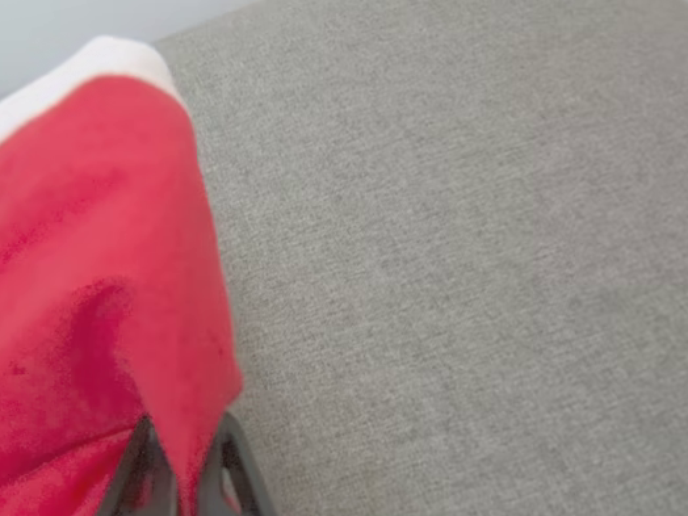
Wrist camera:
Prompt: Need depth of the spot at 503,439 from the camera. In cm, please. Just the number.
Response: 17.6

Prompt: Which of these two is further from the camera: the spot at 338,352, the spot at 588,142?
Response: spot at 588,142

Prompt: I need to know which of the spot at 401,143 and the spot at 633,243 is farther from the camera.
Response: spot at 401,143

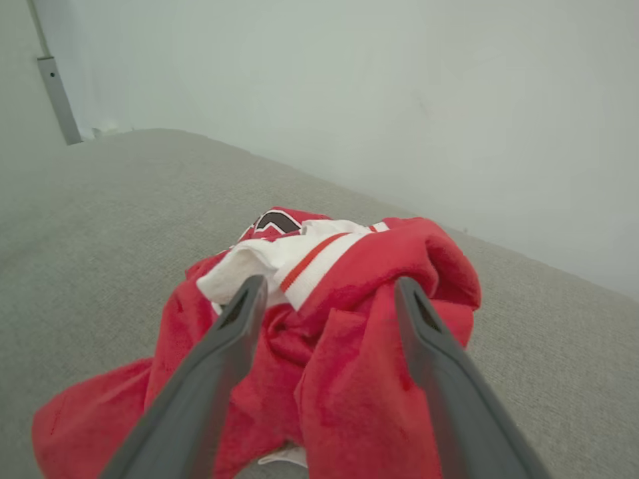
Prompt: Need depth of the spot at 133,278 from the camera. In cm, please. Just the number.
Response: 25.3

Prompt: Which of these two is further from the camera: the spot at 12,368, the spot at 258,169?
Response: spot at 258,169

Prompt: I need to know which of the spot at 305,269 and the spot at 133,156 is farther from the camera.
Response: spot at 133,156

